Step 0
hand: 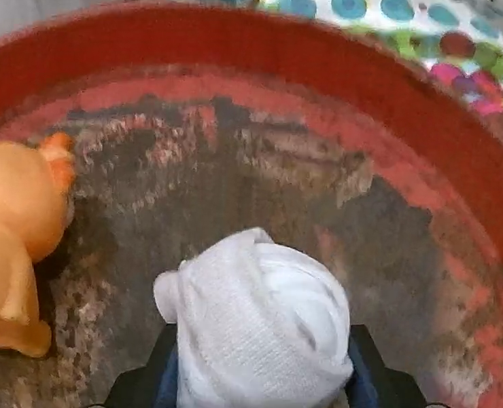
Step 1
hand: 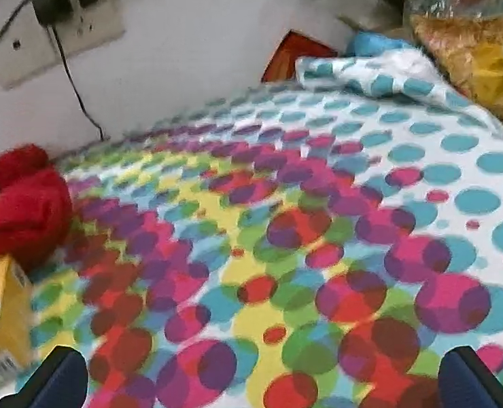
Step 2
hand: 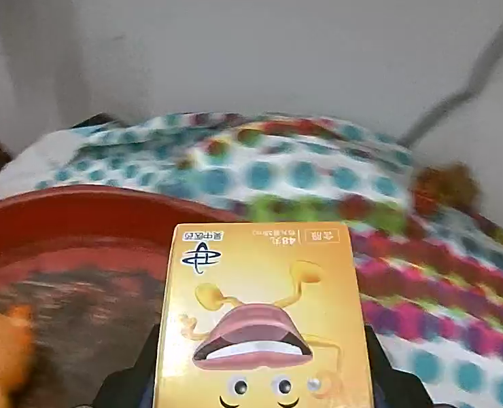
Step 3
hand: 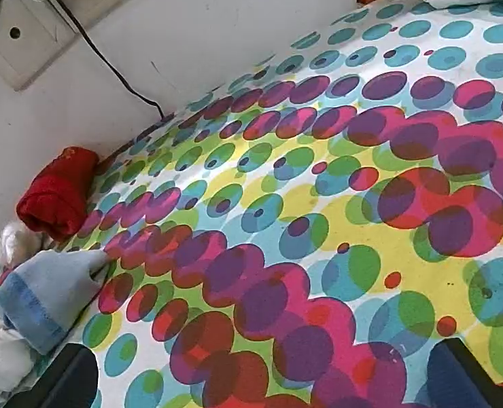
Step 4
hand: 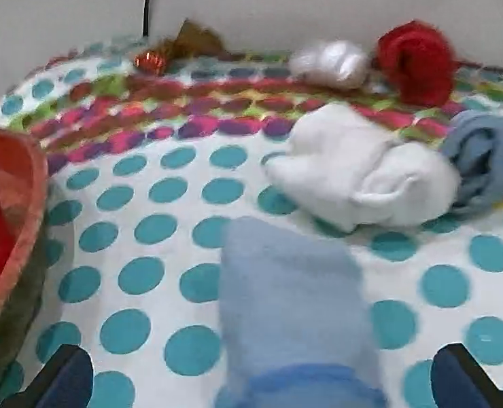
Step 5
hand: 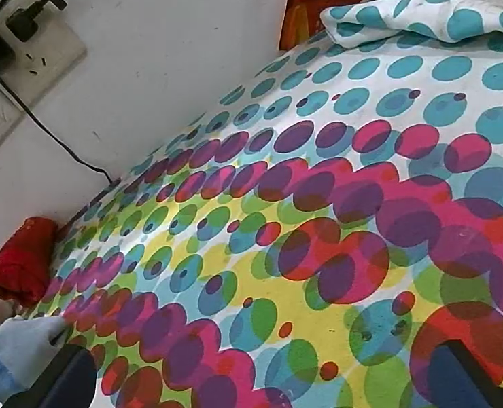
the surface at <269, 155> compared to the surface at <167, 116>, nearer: The surface at <269, 155>.
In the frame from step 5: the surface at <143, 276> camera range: 25 centimeters.
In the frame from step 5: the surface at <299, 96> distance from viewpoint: 29 centimeters.
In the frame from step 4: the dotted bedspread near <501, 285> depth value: 17 centimeters.
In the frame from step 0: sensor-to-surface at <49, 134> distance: 19 centimeters.
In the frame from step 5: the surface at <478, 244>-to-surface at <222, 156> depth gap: 17 centimeters.
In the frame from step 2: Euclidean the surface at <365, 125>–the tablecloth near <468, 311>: 22 centimeters.
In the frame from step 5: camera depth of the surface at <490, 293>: 12 centimeters.
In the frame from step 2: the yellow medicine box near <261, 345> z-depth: 10 centimeters.
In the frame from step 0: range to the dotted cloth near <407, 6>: 26 centimeters.
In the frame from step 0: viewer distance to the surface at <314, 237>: 17 centimeters.
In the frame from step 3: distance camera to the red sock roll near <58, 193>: 32 centimeters.
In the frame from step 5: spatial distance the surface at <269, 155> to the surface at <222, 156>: 5 centimeters.
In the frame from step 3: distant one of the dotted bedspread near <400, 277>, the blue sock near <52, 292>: The blue sock.
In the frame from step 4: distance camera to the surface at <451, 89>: 28 centimeters.
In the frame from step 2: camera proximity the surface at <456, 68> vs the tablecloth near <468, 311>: The tablecloth near <468, 311>.
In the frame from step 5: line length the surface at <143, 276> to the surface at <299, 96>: 16 centimeters.
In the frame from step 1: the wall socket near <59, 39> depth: 43 centimeters.
